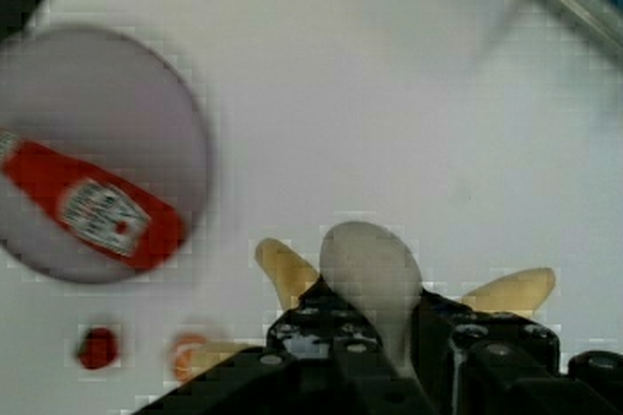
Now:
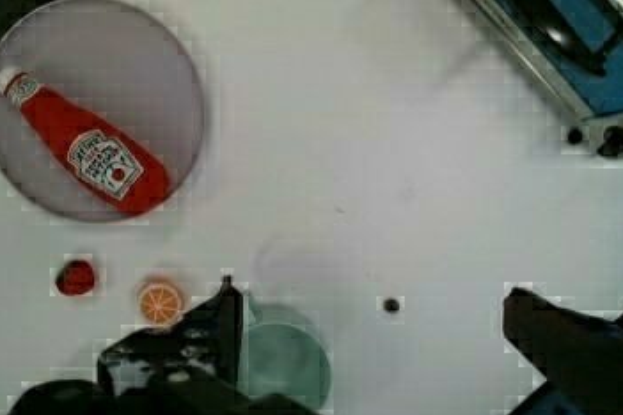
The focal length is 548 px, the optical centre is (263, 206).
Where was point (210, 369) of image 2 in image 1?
on the gripper
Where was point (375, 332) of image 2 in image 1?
hidden
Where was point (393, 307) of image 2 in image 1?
hidden
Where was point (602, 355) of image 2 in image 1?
on the gripper
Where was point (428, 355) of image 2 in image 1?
hidden
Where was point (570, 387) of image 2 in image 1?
on the gripper
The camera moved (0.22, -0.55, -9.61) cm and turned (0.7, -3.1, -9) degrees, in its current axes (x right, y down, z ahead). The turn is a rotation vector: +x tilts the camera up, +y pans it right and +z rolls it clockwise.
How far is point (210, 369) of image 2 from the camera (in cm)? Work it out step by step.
In image 1: it moves with the camera, so can't triangulate
Depth by eye ≈ 10.9 cm
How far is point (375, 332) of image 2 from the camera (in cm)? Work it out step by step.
In image 1: hidden, so can't triangulate
Depth by eye ≈ 63.5 cm
